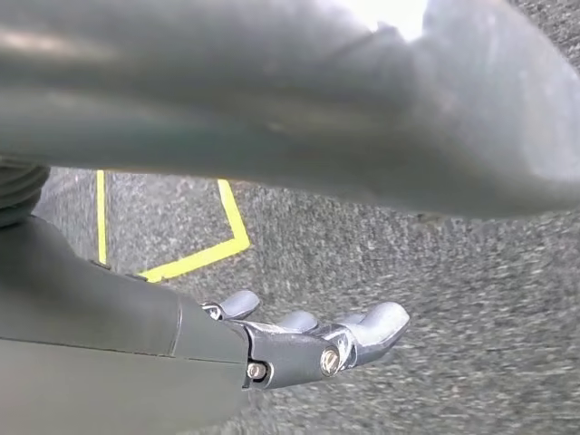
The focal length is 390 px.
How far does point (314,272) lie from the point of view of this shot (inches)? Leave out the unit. 25.1
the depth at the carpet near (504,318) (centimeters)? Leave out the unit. 48.2
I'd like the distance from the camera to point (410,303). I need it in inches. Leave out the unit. 21.6
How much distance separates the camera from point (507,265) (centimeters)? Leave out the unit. 49.0
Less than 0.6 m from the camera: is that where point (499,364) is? Yes
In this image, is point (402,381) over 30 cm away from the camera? Yes
